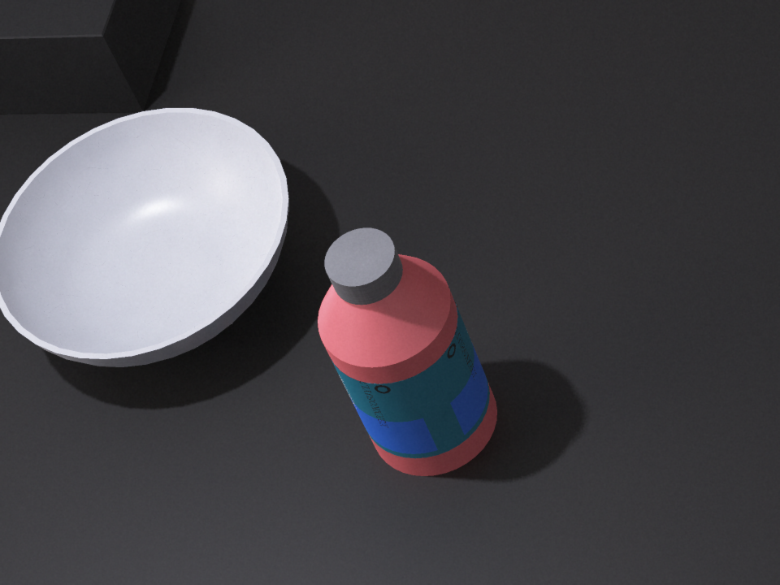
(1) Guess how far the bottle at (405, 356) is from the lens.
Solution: 981 mm
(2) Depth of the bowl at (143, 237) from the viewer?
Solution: 1175 mm
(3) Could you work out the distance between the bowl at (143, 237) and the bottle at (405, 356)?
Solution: 239 mm
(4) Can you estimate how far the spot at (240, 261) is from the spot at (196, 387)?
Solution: 71 mm
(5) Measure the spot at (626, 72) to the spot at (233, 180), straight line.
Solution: 200 mm
